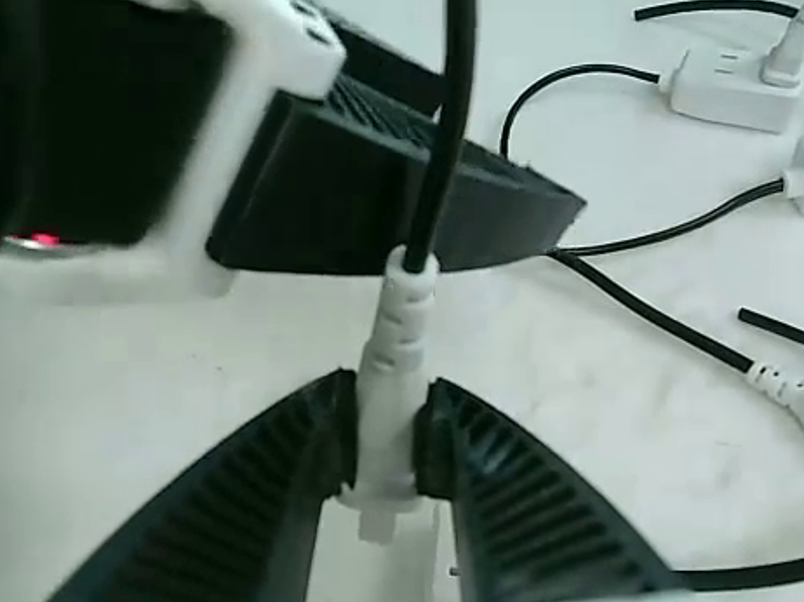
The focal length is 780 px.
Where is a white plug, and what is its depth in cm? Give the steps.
Position in the image: (397, 305)
Endpoints: (355, 391), (425, 400)
Apparent size = √((425 − 355)² + (400 − 391)²) = 71 px
True size ≈ 1.1 cm
Depth = focal length × true size / apparent size = 780 × 1.1 / 71 = 12.1 cm
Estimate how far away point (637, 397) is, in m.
0.242
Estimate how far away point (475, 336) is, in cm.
26.5
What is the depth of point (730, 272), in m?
0.274
